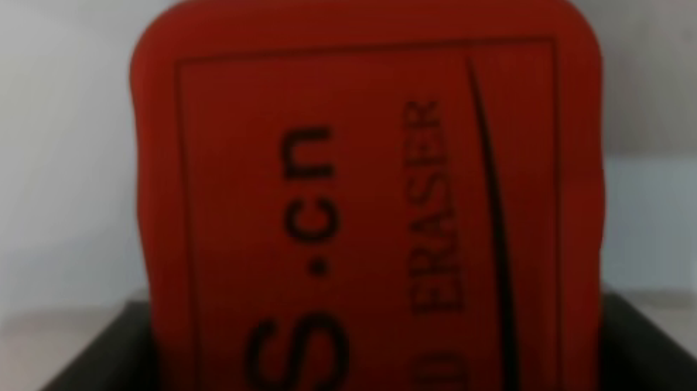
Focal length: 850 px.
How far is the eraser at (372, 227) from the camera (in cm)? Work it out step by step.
True span ~ 5.4 cm
Edges: (141, 233), (603, 222)
Apparent span = sqrt((603 - 141)**2 + (233 - 222)**2) = 462 px
Distance = focal length * true span / apparent span = 850 * 5.4 / 462 = 9.9 cm
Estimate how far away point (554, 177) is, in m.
0.099
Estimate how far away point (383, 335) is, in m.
0.100
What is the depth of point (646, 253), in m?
0.124
